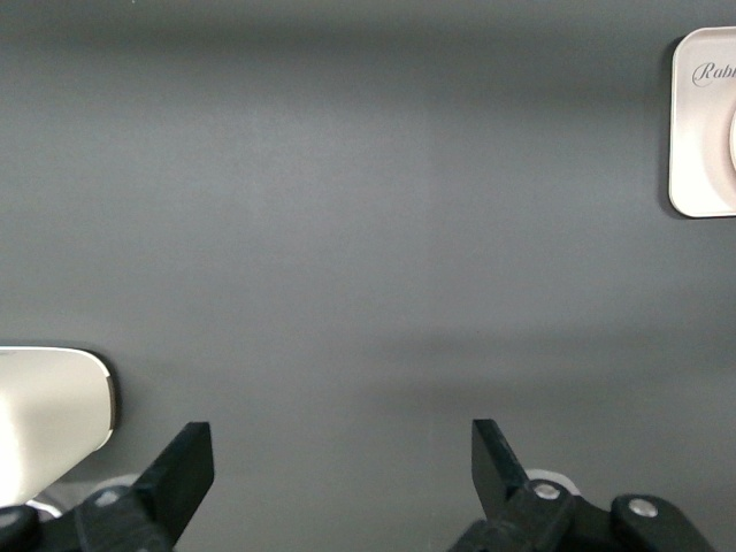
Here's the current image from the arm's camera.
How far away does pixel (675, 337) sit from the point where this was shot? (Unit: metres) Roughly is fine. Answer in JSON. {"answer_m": 0.57}
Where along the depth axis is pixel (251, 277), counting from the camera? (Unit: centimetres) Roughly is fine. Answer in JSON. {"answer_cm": 55}
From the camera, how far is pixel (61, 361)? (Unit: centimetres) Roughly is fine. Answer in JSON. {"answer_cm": 52}
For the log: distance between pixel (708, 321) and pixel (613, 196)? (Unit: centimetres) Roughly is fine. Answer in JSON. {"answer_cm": 21}
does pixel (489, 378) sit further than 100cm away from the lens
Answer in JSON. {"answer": false}
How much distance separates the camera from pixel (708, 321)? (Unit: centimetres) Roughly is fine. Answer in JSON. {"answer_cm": 57}
